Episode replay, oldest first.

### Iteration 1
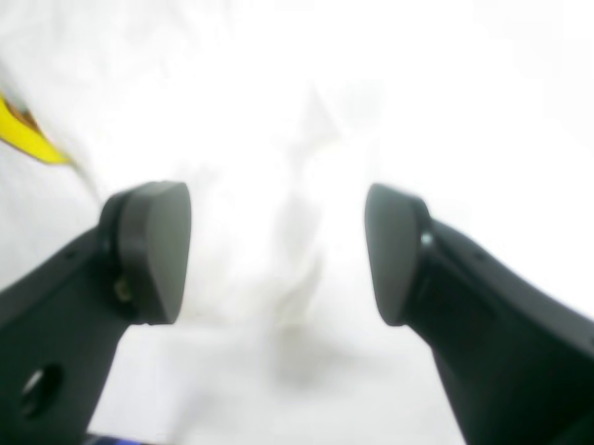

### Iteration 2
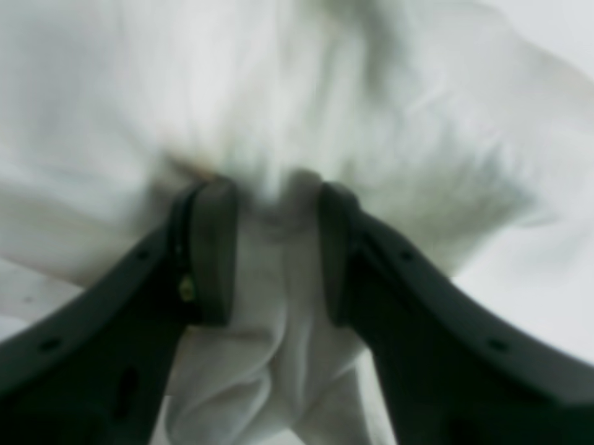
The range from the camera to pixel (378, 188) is 11.6cm.
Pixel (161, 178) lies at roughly 11.2cm from the camera.
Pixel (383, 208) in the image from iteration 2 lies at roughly 11.8cm from the camera.
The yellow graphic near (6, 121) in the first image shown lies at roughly 18.2cm from the camera.
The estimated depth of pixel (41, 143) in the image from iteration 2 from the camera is 10.7cm.
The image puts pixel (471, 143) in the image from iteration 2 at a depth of 11.3cm.
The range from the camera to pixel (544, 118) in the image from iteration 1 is 18.4cm.
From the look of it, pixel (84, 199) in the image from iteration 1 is 18.7cm from the camera.
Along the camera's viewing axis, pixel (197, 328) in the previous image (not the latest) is 19.4cm out.
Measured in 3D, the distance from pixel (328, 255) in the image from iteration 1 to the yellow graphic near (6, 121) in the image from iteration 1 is 19.9cm.
